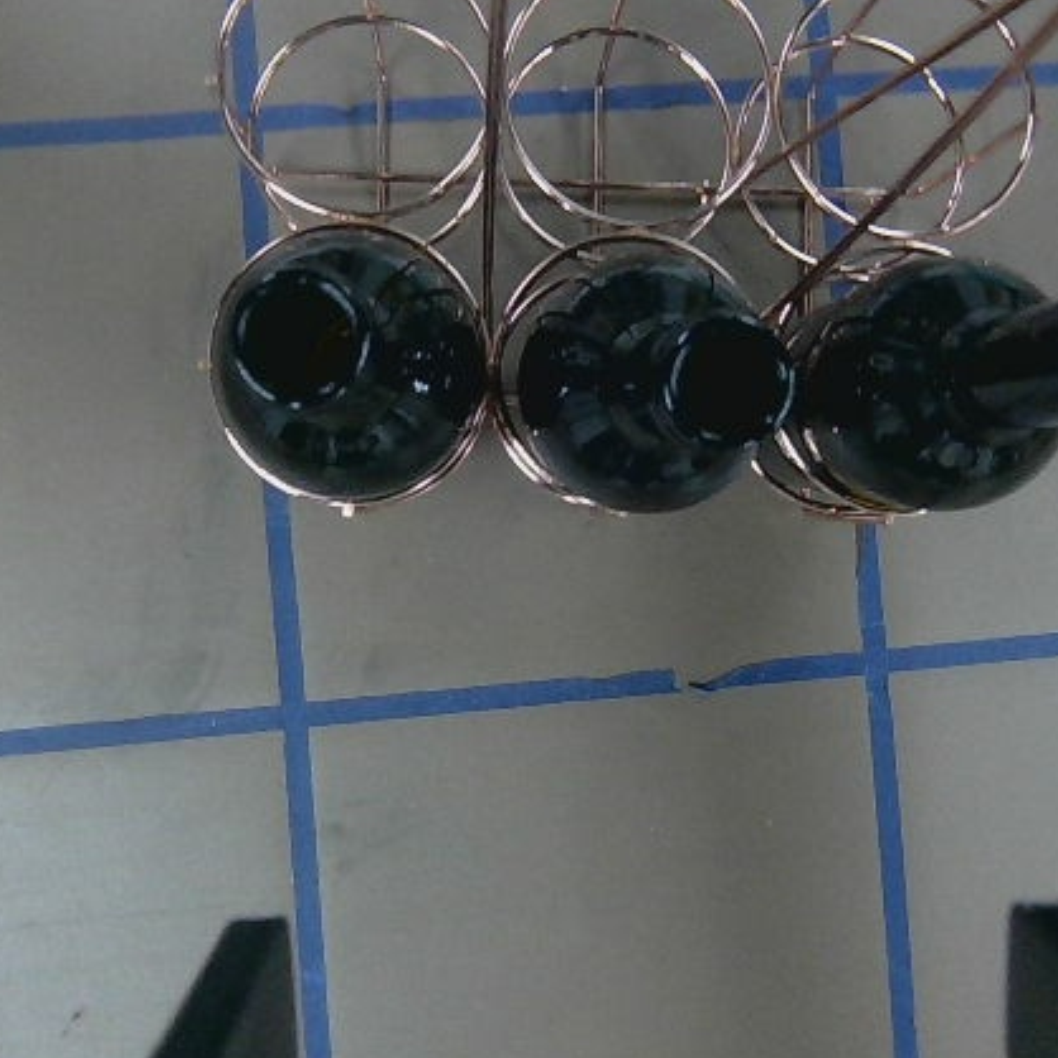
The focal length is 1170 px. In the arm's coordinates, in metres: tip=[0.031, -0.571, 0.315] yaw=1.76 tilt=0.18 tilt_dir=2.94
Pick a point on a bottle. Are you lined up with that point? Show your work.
Bottle: pixel (945, 378)
Going straight down, the gripper lands at: (536, 706)
Offset right in the picture ≈ 0.099 m
Offset up in the picture ≈ 0.099 m
Picture right, in the arm's axes = (cos(yaw), sin(yaw)) = (cos(1.76), sin(1.76)) = (-0.188, 0.982)
Picture up, in the arm's axes = (-sin(yaw), cos(yaw)) = (-0.982, -0.188)
Move = offset right * picture right + offset up * picture up = 0.099 * (-0.188, 0.982) + 0.099 * (-0.982, -0.188) = (-0.116, 0.079) m
New position = tip + move = (0.031, -0.571) + (-0.116, 0.079) = (-0.085, -0.492) m
Distance to move = sqrt((-0.116)^2 + 0.079^2) = 0.140 m
Lined up (within 0.02 m)? 0.140 >= 0.02, so no
